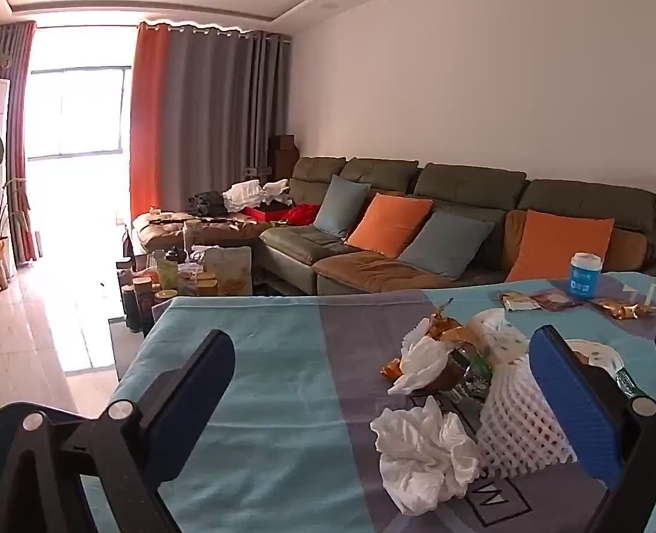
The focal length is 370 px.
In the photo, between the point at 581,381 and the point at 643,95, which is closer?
the point at 581,381

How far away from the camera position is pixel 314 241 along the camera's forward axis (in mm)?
2232

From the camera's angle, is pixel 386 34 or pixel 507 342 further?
pixel 386 34

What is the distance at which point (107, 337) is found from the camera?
69.75 inches

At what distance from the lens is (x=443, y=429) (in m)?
0.211

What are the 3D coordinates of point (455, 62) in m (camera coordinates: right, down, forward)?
(0.800, -1.322, 2.003)

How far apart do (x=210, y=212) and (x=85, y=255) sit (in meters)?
1.570

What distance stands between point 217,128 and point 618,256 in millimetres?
3677

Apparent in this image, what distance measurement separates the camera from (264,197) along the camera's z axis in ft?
10.074

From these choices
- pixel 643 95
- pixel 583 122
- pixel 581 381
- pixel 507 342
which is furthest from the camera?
pixel 583 122

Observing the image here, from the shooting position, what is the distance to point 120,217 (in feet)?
11.099

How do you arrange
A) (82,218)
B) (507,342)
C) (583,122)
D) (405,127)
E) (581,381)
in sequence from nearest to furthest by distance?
(581,381) → (507,342) → (583,122) → (405,127) → (82,218)

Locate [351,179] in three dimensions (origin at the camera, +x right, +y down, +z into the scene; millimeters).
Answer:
(166, -621, 2576)

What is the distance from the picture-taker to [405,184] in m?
2.237

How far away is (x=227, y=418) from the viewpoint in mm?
269

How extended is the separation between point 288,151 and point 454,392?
12.114 ft

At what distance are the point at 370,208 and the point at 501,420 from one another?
2.028 metres

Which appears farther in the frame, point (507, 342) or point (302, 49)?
point (302, 49)

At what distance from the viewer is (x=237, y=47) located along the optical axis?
3383 millimetres

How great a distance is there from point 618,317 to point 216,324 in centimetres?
54.3

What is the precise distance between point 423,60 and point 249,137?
2193 millimetres

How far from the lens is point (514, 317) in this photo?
0.448 metres

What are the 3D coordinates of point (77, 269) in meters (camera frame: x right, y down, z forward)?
(-2.307, 0.091, 2.763)
